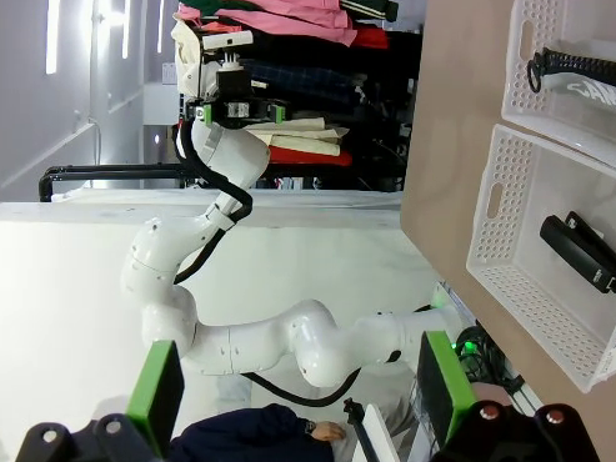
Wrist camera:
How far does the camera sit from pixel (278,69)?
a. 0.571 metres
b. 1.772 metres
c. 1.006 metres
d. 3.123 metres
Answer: b
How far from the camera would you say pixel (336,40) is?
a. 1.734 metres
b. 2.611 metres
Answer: a
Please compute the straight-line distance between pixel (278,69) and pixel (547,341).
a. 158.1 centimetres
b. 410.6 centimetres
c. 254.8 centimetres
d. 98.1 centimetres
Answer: a
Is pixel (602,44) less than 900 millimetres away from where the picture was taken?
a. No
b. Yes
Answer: b
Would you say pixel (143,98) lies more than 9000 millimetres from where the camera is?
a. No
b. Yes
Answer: a
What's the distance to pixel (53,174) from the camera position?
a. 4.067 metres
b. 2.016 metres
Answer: b
